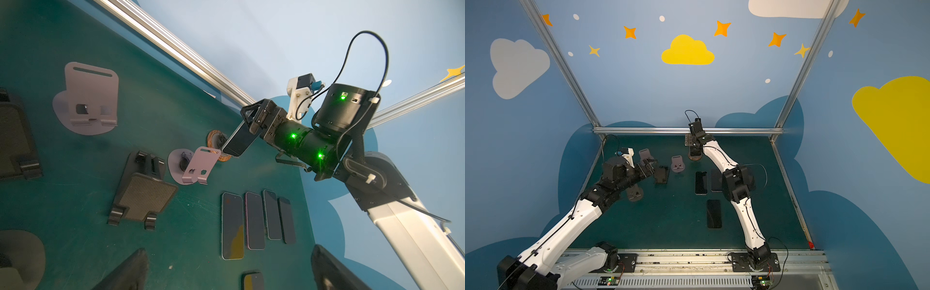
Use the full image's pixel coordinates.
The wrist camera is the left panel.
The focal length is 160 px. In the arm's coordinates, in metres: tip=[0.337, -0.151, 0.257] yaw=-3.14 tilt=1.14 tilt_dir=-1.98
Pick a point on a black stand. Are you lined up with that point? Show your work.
Black stand: at (143, 193)
Where the gripper would land, going straight down: (122, 259)
Offset right in the picture ≈ -0.011 m, after correcting for the viewing angle (in raw pixels, the point is right of the landing spot)
Offset up in the picture ≈ 0.076 m
Picture right, in the arm's axes = (cos(yaw), sin(yaw)) = (cos(-3.14), sin(-3.14)) = (-1.000, -0.002)
Picture up, in the arm's axes = (-sin(yaw), cos(yaw)) = (0.002, -1.000)
Move = offset right × picture right + offset up × picture up = -0.011 × (-1.000, -0.002) + 0.076 × (0.002, -1.000) = (0.011, -0.076) m
Goal = tip + move = (0.337, -0.151) + (0.011, -0.076) = (0.348, -0.227) m
Distance to move = √(0.011² + (-0.076)²) = 0.077 m
Lined up (within 0.02 m)? 0.077 ≥ 0.02, so no
